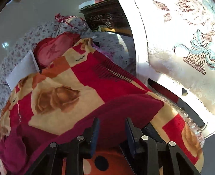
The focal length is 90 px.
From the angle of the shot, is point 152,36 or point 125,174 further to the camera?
point 152,36

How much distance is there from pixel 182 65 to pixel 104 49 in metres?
0.41

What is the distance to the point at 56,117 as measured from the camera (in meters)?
0.22

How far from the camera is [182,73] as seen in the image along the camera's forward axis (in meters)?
0.18

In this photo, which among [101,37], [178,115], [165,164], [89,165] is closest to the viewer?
[165,164]

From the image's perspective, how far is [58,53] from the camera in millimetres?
588

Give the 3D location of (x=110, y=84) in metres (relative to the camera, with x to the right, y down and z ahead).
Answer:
(0.009, -0.007, 0.260)

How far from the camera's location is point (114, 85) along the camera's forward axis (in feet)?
0.84

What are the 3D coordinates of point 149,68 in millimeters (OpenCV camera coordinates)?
(136, -65, 279)

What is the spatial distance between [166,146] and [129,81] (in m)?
0.24

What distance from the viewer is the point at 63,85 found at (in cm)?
32.7

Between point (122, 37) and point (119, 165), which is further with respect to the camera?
point (122, 37)

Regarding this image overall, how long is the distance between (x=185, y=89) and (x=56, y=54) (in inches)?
29.99

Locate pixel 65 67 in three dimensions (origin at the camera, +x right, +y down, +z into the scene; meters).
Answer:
(-0.192, -0.095, 0.392)

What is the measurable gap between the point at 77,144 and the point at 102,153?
0.12 meters

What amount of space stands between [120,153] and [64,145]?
115 mm

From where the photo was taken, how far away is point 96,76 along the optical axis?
33.3 cm

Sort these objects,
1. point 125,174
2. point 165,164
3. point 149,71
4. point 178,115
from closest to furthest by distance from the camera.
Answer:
point 165,164 < point 125,174 < point 178,115 < point 149,71

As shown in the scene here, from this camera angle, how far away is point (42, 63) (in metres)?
0.62

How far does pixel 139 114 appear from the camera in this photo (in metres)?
0.15

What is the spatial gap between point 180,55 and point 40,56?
886mm

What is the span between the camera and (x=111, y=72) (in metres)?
0.34

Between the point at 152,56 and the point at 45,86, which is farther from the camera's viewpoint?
the point at 45,86
